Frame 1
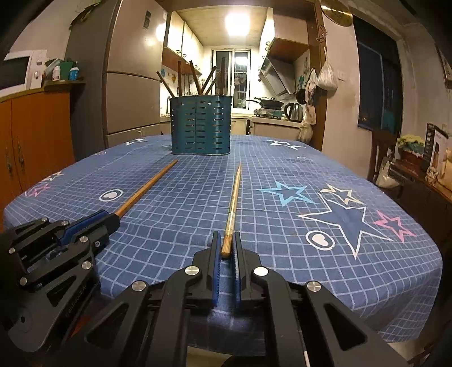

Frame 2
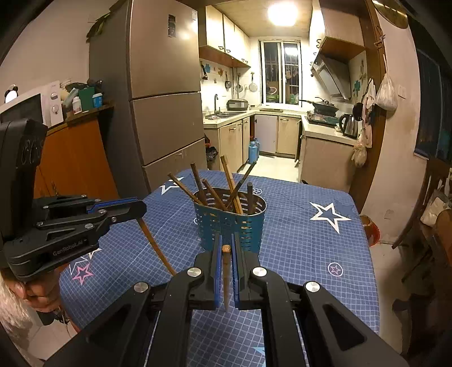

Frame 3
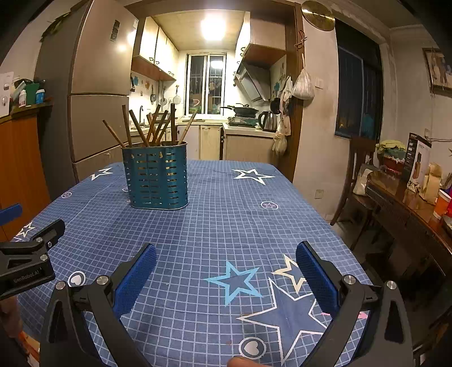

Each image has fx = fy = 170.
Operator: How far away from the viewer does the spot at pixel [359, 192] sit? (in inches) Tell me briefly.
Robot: Maybe 51.3 inches.
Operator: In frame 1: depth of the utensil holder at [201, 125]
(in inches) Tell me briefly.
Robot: It's 14.9 inches away.
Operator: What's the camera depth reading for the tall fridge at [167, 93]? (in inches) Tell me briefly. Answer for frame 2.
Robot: Its depth is about 32.2 inches.
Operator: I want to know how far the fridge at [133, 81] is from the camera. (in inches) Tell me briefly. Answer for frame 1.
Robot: Depth: 31.1 inches.
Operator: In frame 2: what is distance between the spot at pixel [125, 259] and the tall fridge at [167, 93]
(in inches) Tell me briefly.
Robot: Close to 33.5 inches.
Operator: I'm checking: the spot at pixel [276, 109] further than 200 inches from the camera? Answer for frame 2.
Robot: no
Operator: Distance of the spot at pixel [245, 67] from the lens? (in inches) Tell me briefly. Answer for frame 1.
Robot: It's roughly 114.4 inches from the lens.
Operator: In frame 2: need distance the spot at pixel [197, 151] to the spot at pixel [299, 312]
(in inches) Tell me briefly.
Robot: My estimate is 48.4 inches.
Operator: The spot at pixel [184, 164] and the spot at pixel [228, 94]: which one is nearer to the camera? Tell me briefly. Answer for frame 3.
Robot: The spot at pixel [184, 164] is nearer.
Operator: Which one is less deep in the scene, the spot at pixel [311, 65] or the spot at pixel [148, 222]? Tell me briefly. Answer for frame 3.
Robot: Should be the spot at pixel [148, 222].
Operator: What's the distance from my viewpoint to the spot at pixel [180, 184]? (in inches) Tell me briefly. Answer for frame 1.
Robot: 9.5 inches from the camera.
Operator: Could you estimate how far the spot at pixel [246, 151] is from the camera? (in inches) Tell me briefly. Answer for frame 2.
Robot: Roughly 100.5 inches.
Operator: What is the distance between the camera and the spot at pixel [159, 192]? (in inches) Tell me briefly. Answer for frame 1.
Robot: 8.6 inches, roughly.
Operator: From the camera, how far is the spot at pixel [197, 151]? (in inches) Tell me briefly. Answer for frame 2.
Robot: Around 47.8 inches.
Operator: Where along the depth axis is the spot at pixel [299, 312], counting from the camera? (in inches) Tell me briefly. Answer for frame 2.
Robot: Somewhere near 2.3 inches.
